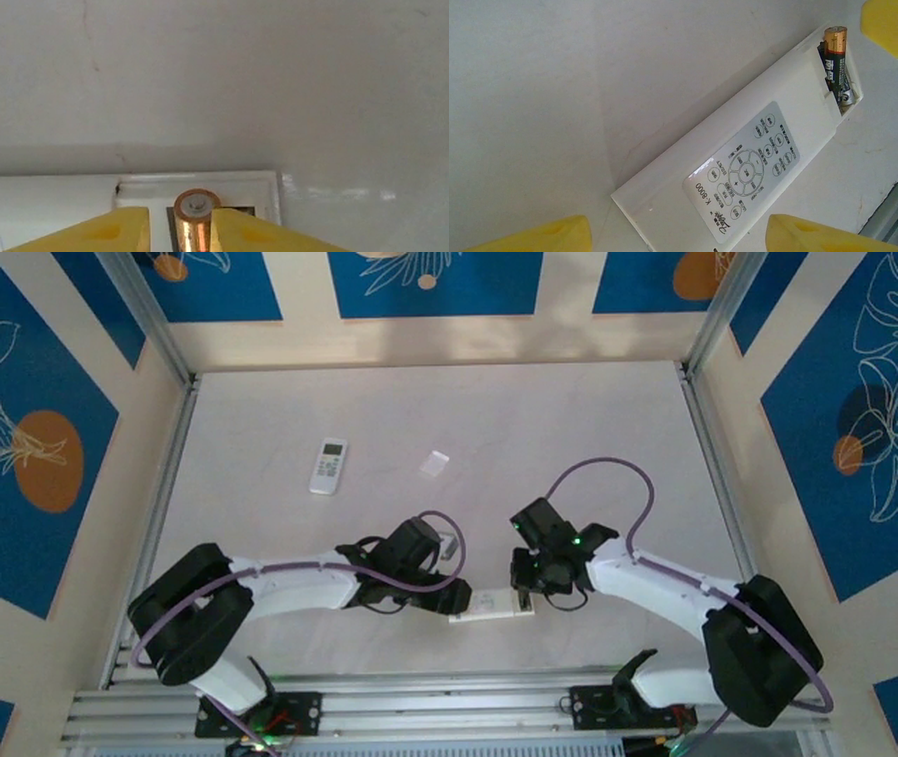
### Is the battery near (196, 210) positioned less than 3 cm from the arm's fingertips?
yep

